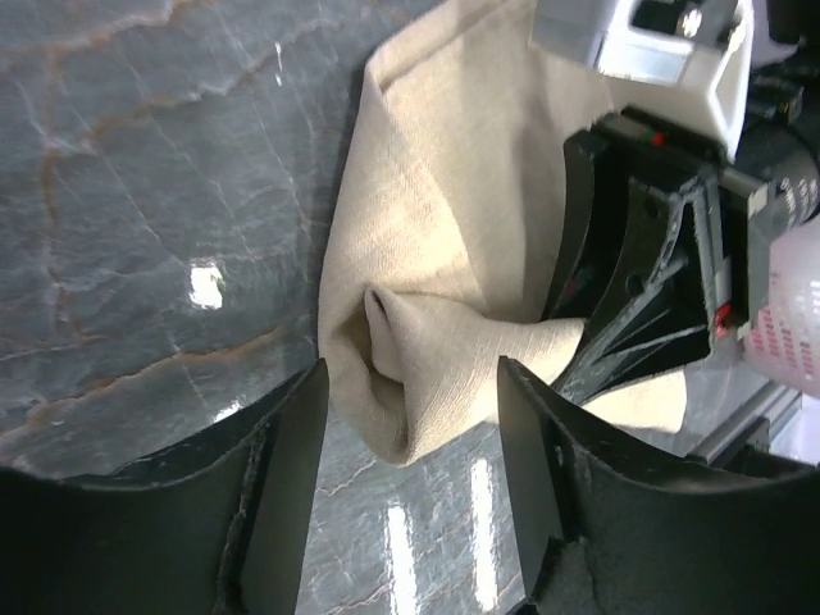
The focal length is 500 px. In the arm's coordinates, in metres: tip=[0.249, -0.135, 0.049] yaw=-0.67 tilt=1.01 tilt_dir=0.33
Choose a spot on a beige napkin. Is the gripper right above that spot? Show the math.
Beige napkin: pixel (442, 249)
Where the gripper would land: (345, 355)
Offset right in the image ~ 0.040 m
Offset up in the image ~ 0.038 m
Image right, in the arm's axes = (cos(yaw), sin(yaw)) = (cos(-0.67), sin(-0.67)) = (0.784, -0.621)
Image up, in the arm's axes = (-sin(yaw), cos(yaw)) = (0.621, 0.784)
Move = offset right * image right + offset up * image up = 0.040 * (0.784, -0.621) + 0.038 * (0.621, 0.784) = (0.055, 0.005) m
Target = tip + move = (0.249, -0.135) + (0.055, 0.005) = (0.304, -0.130) m
Distance to move = sqrt(0.055**2 + 0.005**2) = 0.055 m
Lined up (within 0.02 m)? 0.055 >= 0.02, so no
